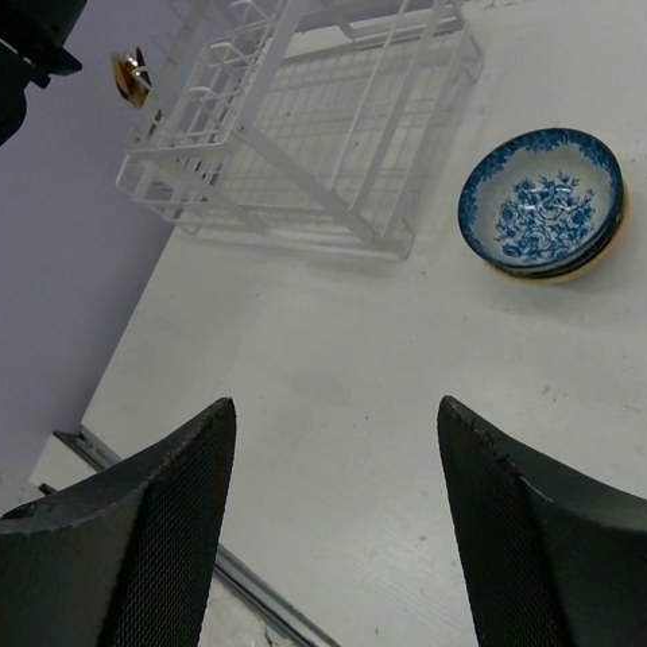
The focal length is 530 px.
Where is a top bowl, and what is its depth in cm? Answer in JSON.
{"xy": [539, 201], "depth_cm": 44.0}
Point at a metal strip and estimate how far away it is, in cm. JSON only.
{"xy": [279, 613], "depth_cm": 49.1}
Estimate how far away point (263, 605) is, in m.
0.503
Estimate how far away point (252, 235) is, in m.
0.720
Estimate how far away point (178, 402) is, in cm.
68.7
